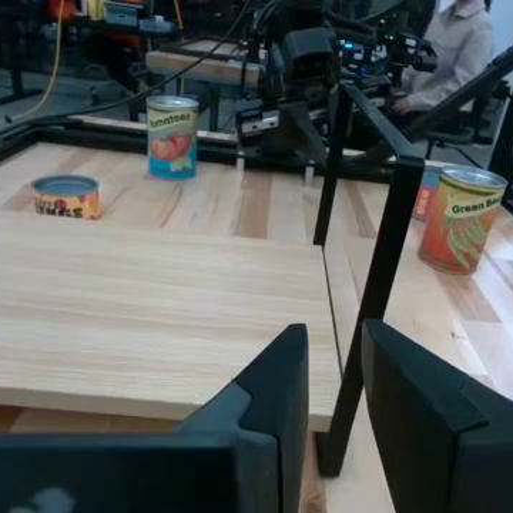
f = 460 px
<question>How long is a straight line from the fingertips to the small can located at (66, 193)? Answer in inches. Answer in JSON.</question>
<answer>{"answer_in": 17.5}</answer>
